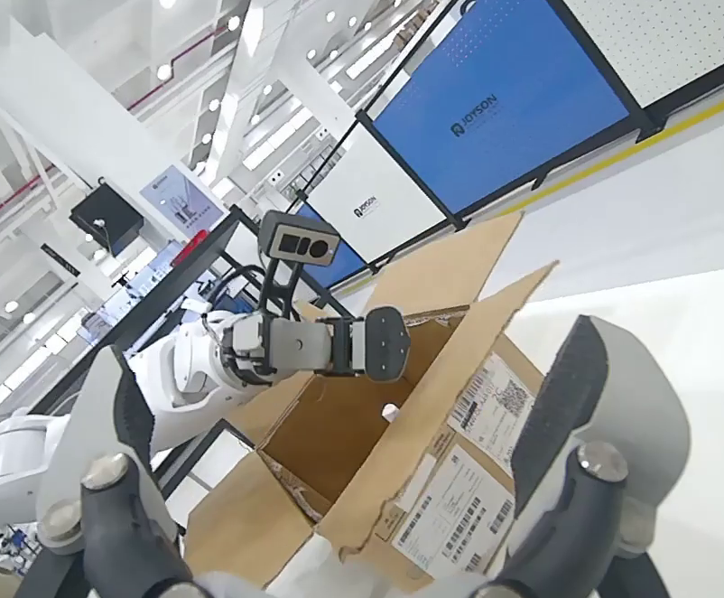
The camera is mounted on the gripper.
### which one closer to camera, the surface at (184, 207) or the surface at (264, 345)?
The surface at (264, 345).

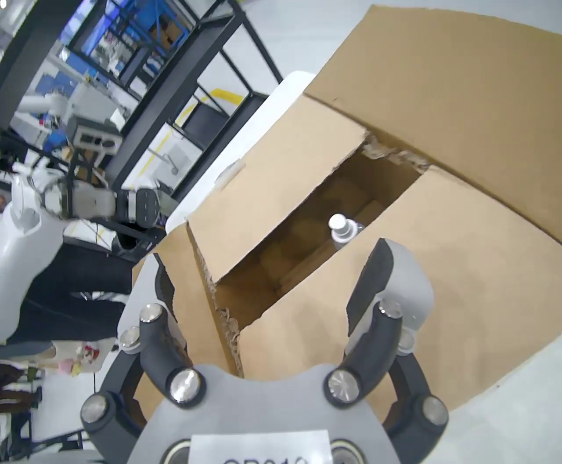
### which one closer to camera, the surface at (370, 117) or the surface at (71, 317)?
The surface at (370, 117).

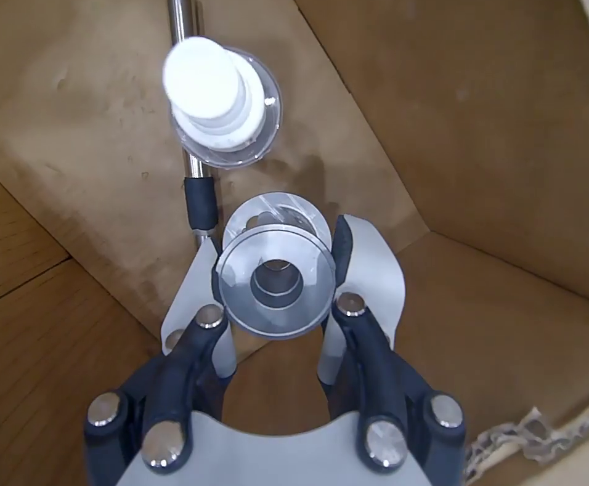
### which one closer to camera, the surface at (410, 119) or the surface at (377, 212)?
The surface at (410, 119).

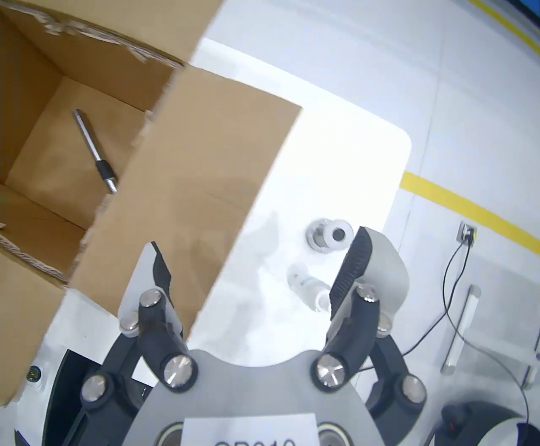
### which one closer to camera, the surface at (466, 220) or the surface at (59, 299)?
The surface at (59, 299).

